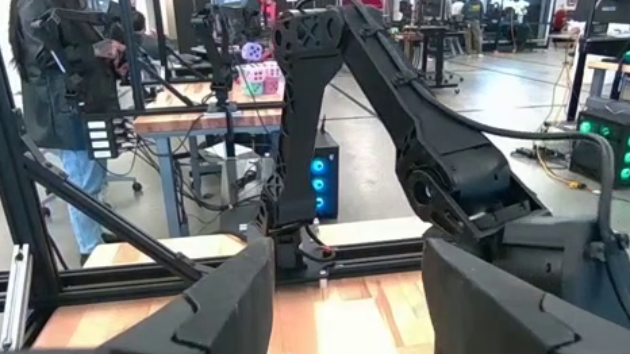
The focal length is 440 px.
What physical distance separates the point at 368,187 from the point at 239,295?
3.232 metres

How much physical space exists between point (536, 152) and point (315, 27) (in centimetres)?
384.6

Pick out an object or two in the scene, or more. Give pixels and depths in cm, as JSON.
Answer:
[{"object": "person", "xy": [39, 112], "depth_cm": 177.4}]

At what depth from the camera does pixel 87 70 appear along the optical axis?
5.884 ft

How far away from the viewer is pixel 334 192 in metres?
2.737

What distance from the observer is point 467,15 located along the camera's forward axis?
543.4 cm

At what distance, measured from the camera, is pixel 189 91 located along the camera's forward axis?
2.066m

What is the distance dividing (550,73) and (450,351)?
6.351 m

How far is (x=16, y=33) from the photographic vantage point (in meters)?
1.647

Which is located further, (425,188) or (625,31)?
(625,31)

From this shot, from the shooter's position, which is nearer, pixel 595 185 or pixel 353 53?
pixel 353 53

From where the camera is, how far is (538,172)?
3467 mm

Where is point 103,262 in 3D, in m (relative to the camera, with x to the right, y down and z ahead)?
(-0.364, 0.148, 0.750)

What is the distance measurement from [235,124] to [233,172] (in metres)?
1.098

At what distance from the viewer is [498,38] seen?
18.252ft

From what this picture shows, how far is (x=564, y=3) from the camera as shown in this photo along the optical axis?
5315 millimetres

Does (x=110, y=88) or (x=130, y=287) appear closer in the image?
(x=130, y=287)

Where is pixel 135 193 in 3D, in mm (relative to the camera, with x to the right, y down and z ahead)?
(-1205, 114, 2944)
